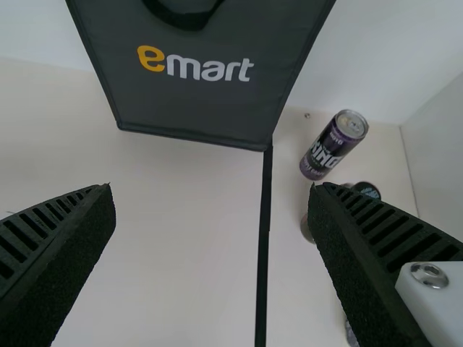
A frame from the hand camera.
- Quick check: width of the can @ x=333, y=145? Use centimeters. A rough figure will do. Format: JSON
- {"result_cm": 5}
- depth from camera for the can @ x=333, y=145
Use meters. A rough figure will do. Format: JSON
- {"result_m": 0.45}
